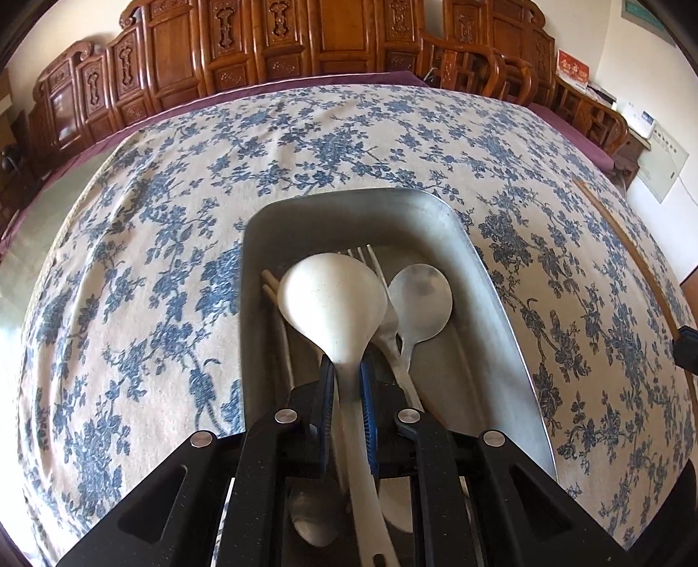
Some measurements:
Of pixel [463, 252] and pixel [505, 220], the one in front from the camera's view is pixel [463, 252].
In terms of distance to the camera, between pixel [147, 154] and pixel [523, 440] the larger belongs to pixel [147, 154].
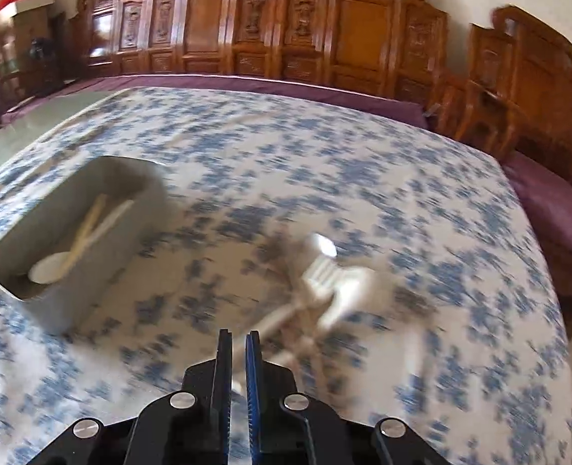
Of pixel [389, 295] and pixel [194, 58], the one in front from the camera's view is pixel [389, 295].
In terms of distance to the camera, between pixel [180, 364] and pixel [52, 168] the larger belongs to pixel [52, 168].
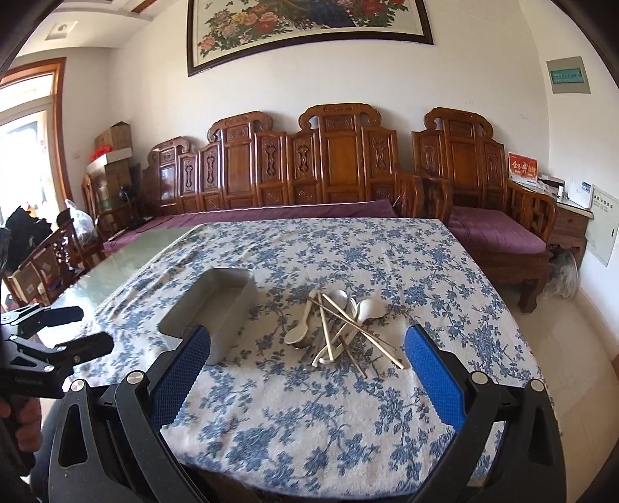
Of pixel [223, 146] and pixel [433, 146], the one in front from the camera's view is pixel [433, 146].
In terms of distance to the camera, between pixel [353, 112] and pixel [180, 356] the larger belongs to pixel [353, 112].
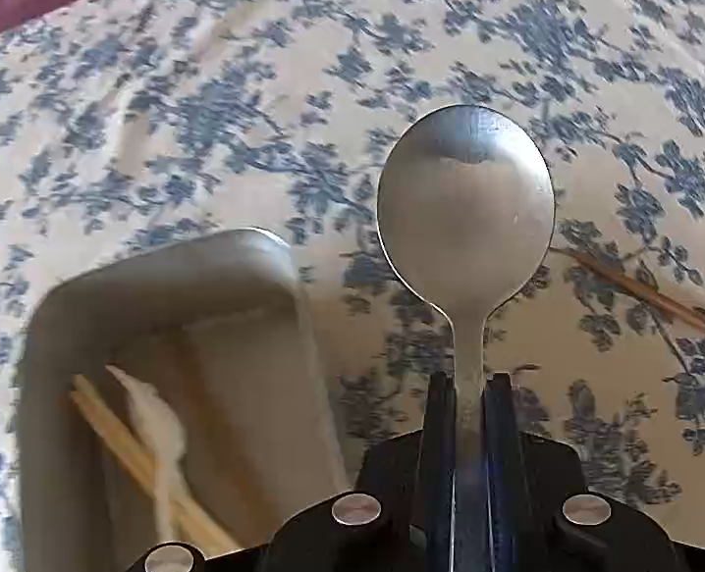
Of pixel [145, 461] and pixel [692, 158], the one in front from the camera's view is pixel [145, 461].
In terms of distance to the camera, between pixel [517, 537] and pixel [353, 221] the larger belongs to pixel [353, 221].
